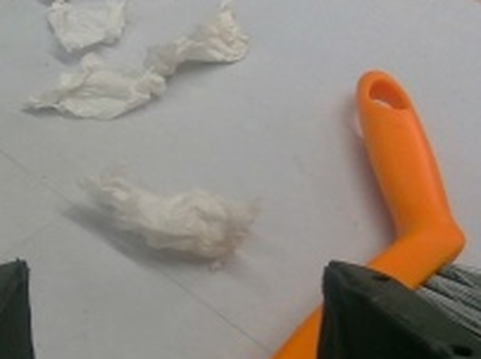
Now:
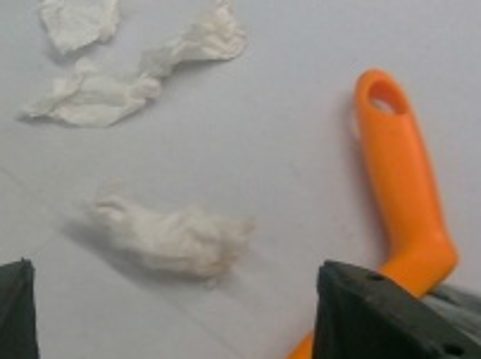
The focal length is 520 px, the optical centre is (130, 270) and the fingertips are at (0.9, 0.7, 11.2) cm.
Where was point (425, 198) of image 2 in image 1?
[428, 184]
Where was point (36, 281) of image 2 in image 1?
[34, 274]
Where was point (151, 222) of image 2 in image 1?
[155, 202]
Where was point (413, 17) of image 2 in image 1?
[410, 28]
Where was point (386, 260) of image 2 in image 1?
[392, 242]
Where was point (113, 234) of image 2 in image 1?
[117, 213]
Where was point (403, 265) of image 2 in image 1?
[410, 247]
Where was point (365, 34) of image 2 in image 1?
[364, 41]
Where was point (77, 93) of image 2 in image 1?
[83, 87]
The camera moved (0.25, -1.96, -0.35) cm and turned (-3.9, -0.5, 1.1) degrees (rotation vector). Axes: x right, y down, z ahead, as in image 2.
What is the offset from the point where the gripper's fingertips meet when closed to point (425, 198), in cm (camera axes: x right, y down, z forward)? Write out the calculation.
Same point in image 1: (428, 184)
Lens distortion: small
Without the rotation = (428, 184) rotated by (3.9, 0.5, -1.1) degrees = (436, 141)
Parallax in y = 141 - 198 = -57 px
Pixels from centre = 141 - 270 = -129 px
Depth = (focal length * move down - pixels from centre * move ahead) / parallax = (520 * (-1.96) - (-129) * (-0.35)) / (-57) = (-1019.2 - 45.15) / (-57) = -1064.35 / (-57) = 18.7 cm
Right of the camera = (x - centre x) * depth / focal length = (425 - 130) * 18.7 / 520 = 10.6 cm
Down from the camera = (y - centre y) * depth / focal length = (198 - 270) * 18.7 / 520 = -2.6 cm
From the fingertips = (right, down, depth) - fingertips = (10.6, -2.6, 18.7) - (0.9, 0.7, 11.2) = (9.7, -3.3, 7.5) cm
Between the fingers? no
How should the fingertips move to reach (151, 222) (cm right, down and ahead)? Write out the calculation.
Same point in image 1: (155, 202)
Lens distortion: small
Without the rotation = (155, 202) rotated by (3.9, 0.5, -1.1) degrees = (158, 165)
Parallax in y = 165 - 222 = -57 px
Pixels from centre = 165 - 270 = -105 px
Depth = (focal length * move down - pixels from centre * move ahead) / parallax = (520 * (-1.96) - (-105) * (-0.35)) / (-57) = (-1019.2 - 36.75) / (-57) = -1055.95 / (-57) = 18.5 cm
Right of the camera = (x - centre x) * depth / focal length = (151 - 130) * 18.5 / 520 = 0.7 cm
Down from the camera = (y - centre y) * depth / focal length = (222 - 270) * 18.5 / 520 = -1.7 cm
From the fingertips = (right, down, depth) - fingertips = (0.7, -1.7, 18.5) - (0.9, 0.7, 11.2) = (-0.2, -2.4, 7.3) cm
Between the fingers? no
